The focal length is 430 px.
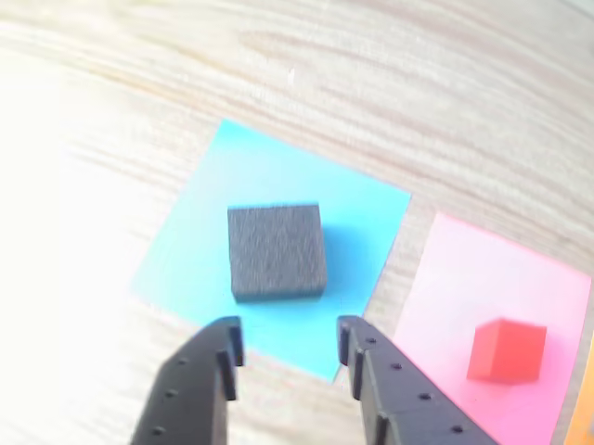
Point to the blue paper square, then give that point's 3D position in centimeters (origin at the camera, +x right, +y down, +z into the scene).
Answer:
[362, 209], at (4.7, -0.1, 26.9)

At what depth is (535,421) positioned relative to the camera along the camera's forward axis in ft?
0.744

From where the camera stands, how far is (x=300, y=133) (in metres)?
0.284

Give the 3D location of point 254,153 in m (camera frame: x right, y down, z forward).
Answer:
(-0.022, -0.038, 0.278)

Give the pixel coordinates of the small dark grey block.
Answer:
(276, 251)

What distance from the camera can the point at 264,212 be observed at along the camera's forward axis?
0.236m

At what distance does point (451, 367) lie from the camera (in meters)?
0.240

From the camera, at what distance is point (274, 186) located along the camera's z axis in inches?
10.68

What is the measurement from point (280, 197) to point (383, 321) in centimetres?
10.2

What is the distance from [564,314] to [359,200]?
0.581 feet

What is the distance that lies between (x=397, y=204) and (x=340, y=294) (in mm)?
71

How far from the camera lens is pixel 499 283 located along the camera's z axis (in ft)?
0.829

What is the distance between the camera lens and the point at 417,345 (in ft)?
0.803

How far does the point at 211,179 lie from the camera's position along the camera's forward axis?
0.893ft

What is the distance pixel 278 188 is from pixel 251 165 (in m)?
0.024

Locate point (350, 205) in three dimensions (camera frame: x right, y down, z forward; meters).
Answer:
(0.040, -0.003, 0.269)
